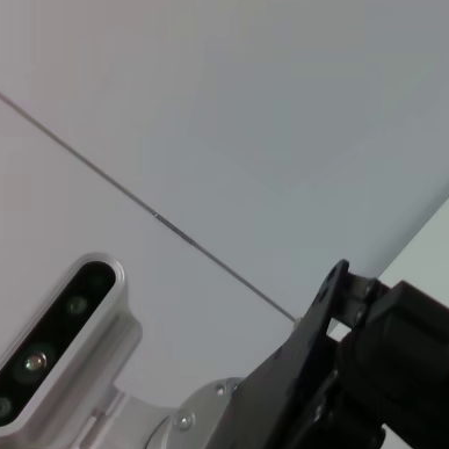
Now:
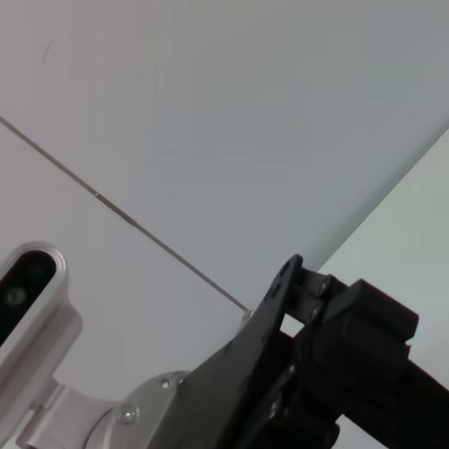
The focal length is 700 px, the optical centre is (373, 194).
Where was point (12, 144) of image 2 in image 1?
[75, 166]
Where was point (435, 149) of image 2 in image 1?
out of view
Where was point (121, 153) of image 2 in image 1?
[177, 173]
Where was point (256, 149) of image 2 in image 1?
[307, 165]
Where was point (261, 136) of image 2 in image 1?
[311, 152]
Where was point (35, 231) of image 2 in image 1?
[98, 249]
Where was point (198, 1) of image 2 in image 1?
[248, 24]
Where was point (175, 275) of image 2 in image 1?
[231, 290]
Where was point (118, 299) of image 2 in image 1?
[177, 315]
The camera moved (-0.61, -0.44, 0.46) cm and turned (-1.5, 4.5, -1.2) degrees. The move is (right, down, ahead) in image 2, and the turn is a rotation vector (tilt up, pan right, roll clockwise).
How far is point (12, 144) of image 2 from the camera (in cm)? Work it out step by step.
Match in image 1: (75, 166)
Lens distortion: too large to triangulate
Depth by eye ≈ 57.7 cm
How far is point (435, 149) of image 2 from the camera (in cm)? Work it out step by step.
Match in image 1: out of view, so can't triangulate
Depth by eye ≈ 71.4 cm
